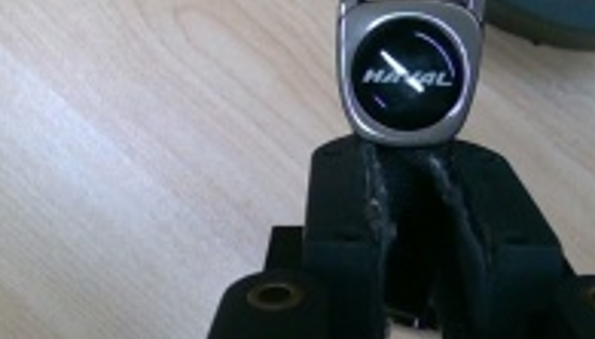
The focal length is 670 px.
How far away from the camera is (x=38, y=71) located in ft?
0.73

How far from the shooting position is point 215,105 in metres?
0.21

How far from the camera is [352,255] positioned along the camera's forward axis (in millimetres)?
74

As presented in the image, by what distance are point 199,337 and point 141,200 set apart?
0.158 feet

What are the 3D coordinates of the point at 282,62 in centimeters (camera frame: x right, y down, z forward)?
(-0.4, -3.4, 21.1)

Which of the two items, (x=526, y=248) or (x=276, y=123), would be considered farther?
(x=276, y=123)

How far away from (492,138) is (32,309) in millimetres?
160

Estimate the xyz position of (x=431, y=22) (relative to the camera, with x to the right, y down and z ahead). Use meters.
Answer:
(0.016, -0.017, 0.075)

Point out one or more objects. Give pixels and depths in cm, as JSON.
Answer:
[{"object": "metal keychain", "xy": [413, 65], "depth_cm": 7.7}]

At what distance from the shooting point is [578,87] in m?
0.20

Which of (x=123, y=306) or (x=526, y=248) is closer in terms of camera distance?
(x=526, y=248)

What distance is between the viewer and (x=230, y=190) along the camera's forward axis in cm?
21.5

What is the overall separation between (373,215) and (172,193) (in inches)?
5.77

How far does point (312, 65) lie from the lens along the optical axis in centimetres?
20.9

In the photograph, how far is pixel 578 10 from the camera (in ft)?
0.64

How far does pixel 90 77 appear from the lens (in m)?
0.22

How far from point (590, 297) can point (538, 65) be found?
142 mm
